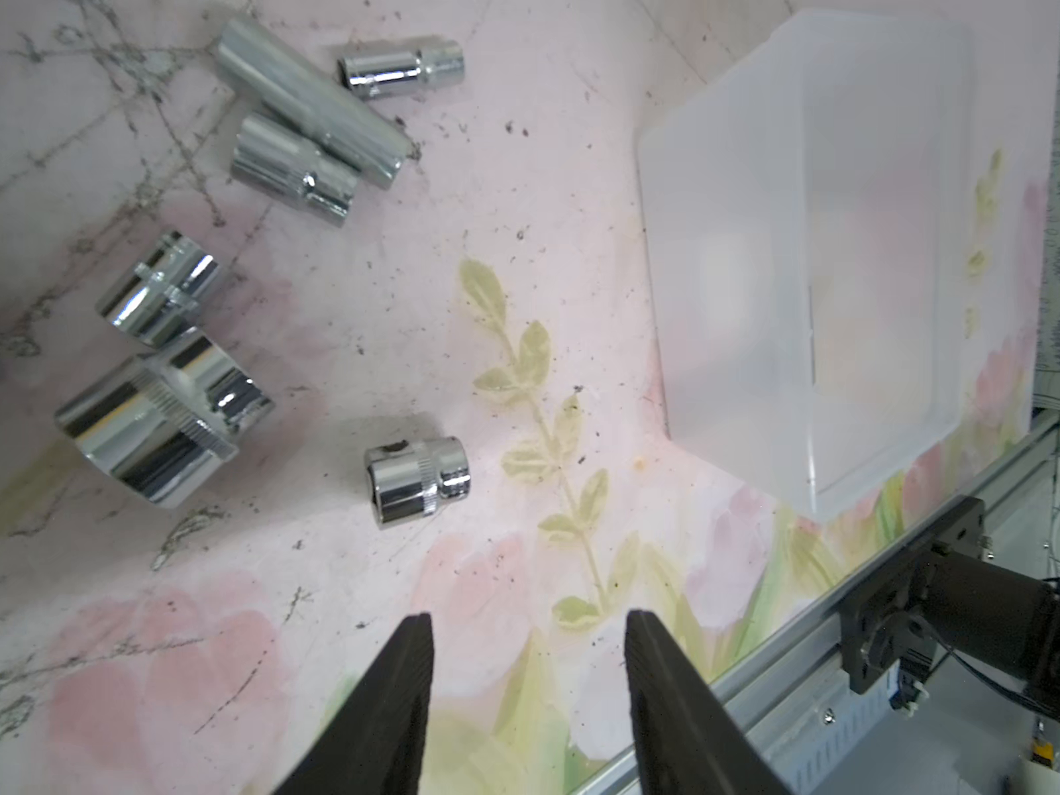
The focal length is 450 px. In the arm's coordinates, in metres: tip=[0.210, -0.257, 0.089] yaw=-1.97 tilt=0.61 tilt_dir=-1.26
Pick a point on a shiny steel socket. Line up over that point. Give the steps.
Shiny steel socket: pixel (420, 473)
Where the gripper would land: (429, 520)
Error right in the picture ≈ -0.010 m
Error up in the picture ≈ 0.023 m
Picture right, in the arm's axes = (cos(yaw), sin(yaw)) = (cos(-1.97), sin(-1.97)) = (-0.389, -0.921)
Picture up, in the arm's axes = (-sin(yaw), cos(yaw)) = (0.921, -0.389)
Move = error right × picture right + error up × picture up = -0.010 × (-0.389, -0.921) + 0.023 × (0.921, -0.389) = (0.025, 0.000) m
New position = tip + move = (0.210, -0.257) + (0.025, 0.000) = (0.235, -0.257) m
Distance to move = √(0.025² + 0.000²) = 0.025 m
Lined up already (within 0.02 m)? 0.025 ≥ 0.02, so no
